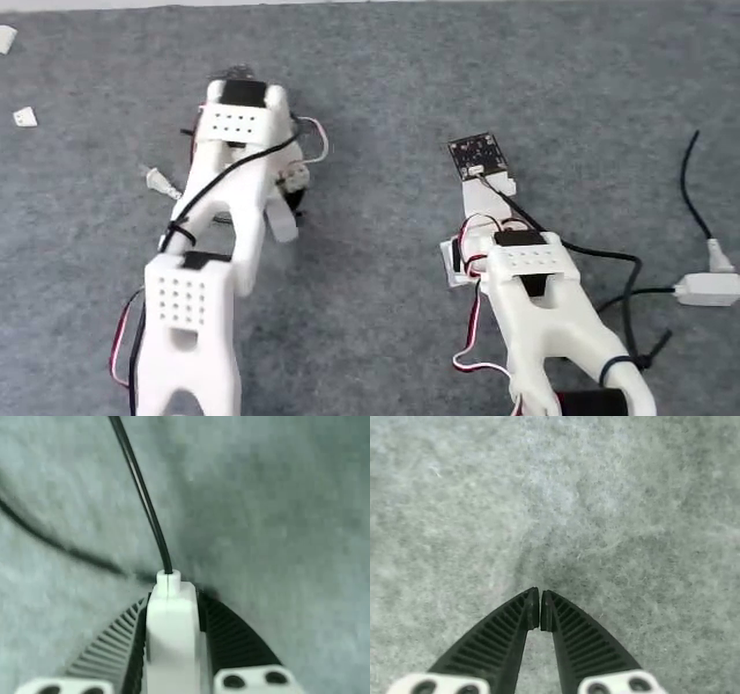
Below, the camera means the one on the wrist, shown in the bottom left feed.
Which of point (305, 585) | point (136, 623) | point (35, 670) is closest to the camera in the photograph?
point (136, 623)

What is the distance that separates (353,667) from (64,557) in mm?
174

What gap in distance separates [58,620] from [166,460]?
0.396 ft

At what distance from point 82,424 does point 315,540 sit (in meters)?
0.119

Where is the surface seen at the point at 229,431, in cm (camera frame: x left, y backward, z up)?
(-2.1, -11.4, 5.2)

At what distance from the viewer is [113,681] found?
0.247 feet

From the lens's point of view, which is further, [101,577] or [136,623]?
[101,577]

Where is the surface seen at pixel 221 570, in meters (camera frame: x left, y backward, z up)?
(-0.023, -0.141, -0.009)

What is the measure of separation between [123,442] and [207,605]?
0.236ft

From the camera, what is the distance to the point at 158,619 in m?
0.103

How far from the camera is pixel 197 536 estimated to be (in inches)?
5.36

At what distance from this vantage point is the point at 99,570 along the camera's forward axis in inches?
5.72

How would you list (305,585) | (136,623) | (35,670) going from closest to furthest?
(136,623) < (305,585) < (35,670)

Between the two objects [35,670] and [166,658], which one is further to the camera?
[35,670]

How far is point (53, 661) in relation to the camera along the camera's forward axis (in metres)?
0.187

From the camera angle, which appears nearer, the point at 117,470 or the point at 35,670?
the point at 117,470

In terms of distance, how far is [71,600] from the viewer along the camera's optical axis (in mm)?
158

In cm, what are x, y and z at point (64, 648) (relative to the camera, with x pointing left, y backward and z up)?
(7.8, -17.9, -6.4)

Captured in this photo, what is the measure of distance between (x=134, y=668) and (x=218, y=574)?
0.073 meters

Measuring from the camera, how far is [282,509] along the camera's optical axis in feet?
0.408

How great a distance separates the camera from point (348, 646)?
143mm

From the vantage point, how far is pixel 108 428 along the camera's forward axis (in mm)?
114

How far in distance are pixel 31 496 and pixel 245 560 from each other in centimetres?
11.2
